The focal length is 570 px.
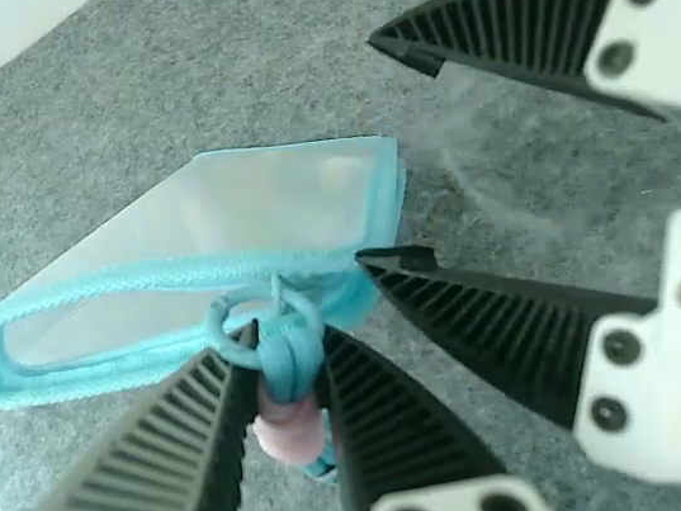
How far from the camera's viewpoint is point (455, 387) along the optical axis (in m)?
0.280

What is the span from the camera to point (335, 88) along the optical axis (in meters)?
0.332

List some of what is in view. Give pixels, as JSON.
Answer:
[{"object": "pouch", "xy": [260, 217]}]

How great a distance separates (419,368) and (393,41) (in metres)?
0.178

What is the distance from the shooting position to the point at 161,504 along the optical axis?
79 millimetres

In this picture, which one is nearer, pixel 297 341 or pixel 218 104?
pixel 297 341

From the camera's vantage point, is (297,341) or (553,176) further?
(553,176)

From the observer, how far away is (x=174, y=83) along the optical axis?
359 millimetres

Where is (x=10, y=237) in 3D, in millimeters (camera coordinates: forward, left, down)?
(361, 211, -11)

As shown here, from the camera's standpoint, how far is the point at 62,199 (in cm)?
35.8

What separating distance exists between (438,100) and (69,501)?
0.280 m

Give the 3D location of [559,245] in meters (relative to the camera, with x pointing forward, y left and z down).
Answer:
(0.283, -0.107, -0.005)

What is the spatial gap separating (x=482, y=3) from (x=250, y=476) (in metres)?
0.249

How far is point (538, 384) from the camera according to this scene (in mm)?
109

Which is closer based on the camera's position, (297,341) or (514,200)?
(297,341)

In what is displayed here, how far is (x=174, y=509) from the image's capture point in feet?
0.256

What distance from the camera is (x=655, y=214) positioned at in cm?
27.6

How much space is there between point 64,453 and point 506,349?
293 millimetres
